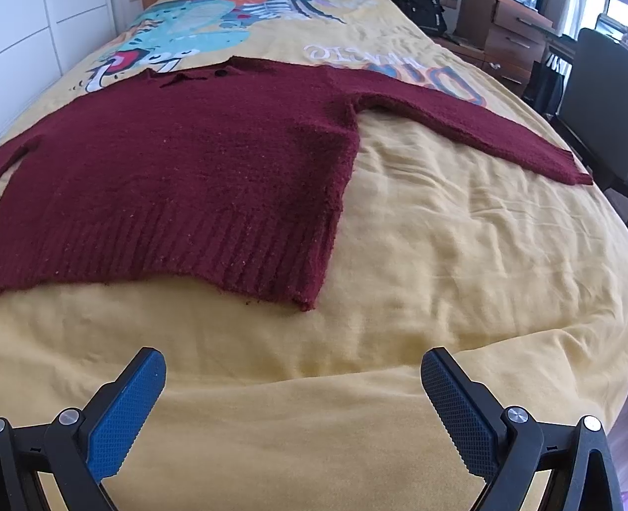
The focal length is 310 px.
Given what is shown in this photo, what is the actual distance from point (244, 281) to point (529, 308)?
25.7 cm

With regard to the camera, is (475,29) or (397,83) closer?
(397,83)

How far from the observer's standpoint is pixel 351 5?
43.14 inches

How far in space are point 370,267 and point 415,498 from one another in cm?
17.9

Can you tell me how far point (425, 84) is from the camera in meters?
0.49

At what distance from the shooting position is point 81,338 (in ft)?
0.62

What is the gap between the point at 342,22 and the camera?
2.991 feet

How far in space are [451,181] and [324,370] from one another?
0.840 ft

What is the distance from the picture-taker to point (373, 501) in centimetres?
13.8

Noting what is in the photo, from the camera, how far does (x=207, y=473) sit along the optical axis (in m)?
0.14

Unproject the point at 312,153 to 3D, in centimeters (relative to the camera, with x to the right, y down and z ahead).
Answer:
(-0.1, -10.7, 31.0)

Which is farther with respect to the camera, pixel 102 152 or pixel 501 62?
pixel 501 62

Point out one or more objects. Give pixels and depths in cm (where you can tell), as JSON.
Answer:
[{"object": "dark red knitted sweater", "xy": [183, 179], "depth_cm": 28.5}, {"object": "yellow bedspread", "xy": [451, 243], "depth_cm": 26.7}, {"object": "dark office chair", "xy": [609, 103]}, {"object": "black backpack", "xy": [418, 0]}]

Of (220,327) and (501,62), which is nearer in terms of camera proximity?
(220,327)

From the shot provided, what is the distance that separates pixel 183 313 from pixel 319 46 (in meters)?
0.69

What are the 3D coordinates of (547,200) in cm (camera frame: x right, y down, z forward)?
(32.1, -7.5, 32.6)

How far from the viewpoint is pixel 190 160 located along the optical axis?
0.31 m

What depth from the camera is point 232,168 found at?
0.30 metres
